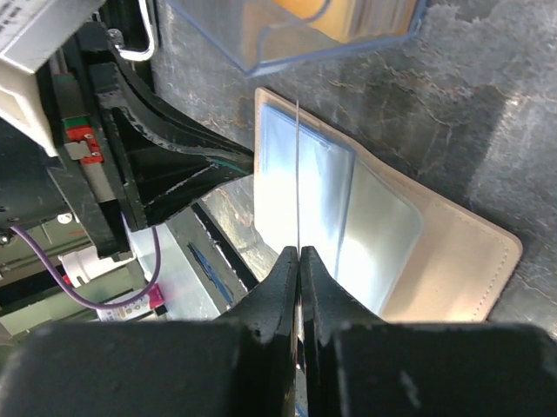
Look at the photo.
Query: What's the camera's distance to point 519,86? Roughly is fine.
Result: Roughly 0.10 m.
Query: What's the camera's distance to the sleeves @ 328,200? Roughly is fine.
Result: 0.19 m or so.
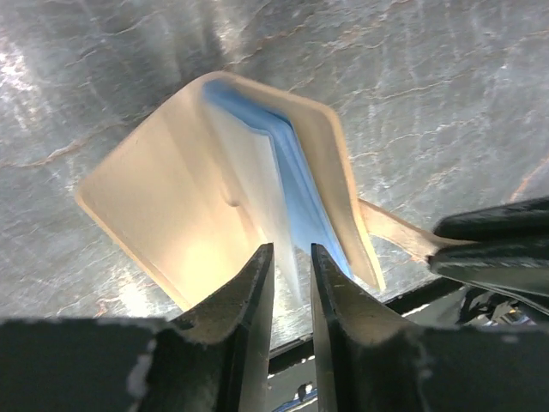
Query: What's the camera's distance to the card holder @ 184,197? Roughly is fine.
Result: Roughly 0.19 m.
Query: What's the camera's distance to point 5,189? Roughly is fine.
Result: 0.16 m or so.
